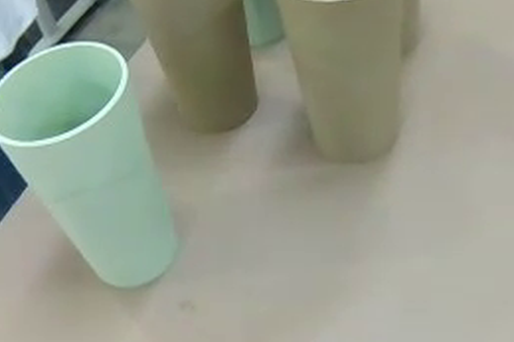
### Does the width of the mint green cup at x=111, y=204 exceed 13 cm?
No.

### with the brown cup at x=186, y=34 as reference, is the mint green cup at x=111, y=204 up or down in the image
down

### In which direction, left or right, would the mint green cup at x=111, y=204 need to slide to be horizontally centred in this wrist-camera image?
right

